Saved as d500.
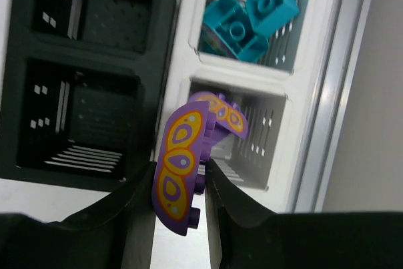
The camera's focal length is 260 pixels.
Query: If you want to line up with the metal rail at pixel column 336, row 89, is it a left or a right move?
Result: The answer is right.
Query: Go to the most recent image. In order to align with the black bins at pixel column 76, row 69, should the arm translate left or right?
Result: From what I can see, left.
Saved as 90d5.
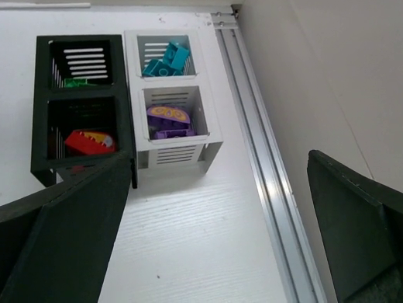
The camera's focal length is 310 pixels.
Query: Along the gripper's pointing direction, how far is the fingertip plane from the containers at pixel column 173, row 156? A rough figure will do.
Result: About 15 cm.
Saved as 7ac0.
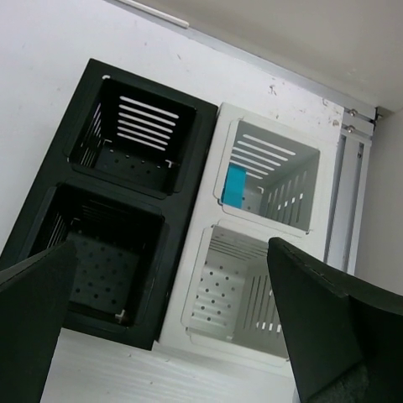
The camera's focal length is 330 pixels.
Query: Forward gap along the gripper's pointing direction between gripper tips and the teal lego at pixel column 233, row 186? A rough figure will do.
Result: I'd say 15 cm.
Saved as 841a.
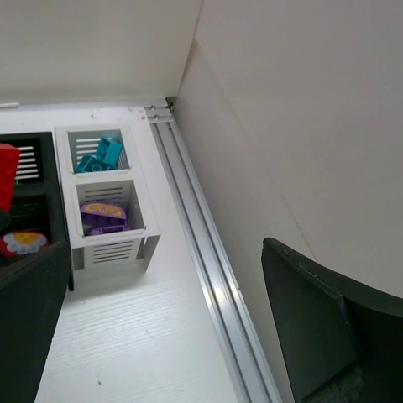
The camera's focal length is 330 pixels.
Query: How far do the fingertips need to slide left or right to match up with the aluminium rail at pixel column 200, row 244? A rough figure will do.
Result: About 5 cm right, I think.
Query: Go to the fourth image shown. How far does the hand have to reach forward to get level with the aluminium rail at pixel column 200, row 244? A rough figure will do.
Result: It's 24 cm.
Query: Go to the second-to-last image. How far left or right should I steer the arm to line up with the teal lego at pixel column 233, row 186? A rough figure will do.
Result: Approximately 6 cm right.
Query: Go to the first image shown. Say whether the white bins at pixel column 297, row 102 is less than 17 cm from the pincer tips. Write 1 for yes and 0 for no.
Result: 1
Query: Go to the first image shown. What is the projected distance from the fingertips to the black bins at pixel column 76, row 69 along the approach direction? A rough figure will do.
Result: That'd be 7 cm.
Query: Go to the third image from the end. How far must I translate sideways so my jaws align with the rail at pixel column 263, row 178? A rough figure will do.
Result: Roughly 6 cm right for the rail at pixel column 263, row 178.
